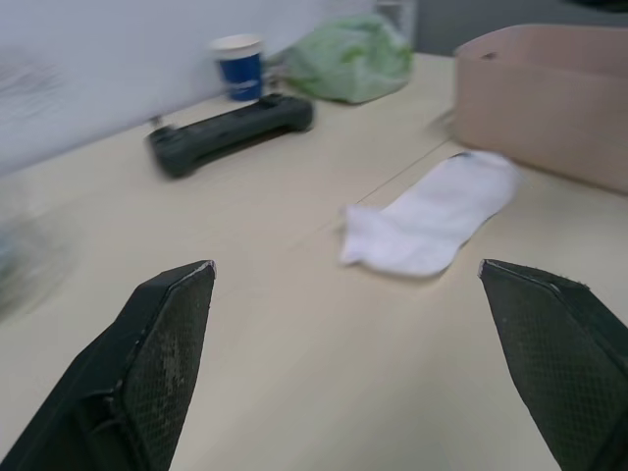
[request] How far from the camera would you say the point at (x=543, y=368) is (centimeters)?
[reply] Depth: 7.5 centimeters.
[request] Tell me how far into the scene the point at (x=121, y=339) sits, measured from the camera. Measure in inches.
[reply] Maybe 2.5 inches.
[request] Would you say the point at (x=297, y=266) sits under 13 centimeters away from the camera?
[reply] No
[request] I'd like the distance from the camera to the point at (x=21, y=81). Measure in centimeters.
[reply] Looks like 48.7 centimeters.
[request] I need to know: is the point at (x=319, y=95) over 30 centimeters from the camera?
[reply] Yes
